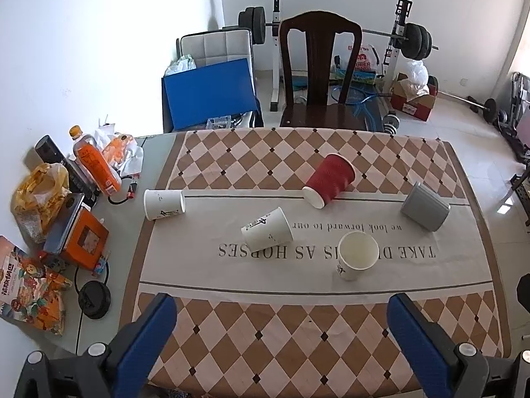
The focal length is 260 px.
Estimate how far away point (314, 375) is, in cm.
40.4
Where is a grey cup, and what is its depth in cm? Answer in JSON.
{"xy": [424, 211], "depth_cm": 52.3}
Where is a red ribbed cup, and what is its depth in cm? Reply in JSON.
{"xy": [329, 181], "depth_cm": 56.1}
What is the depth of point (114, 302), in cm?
47.2
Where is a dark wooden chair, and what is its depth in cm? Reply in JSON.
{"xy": [320, 74], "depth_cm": 124.5}
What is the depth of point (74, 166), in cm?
53.2
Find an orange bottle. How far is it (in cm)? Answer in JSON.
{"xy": [94, 163], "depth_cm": 52.4}
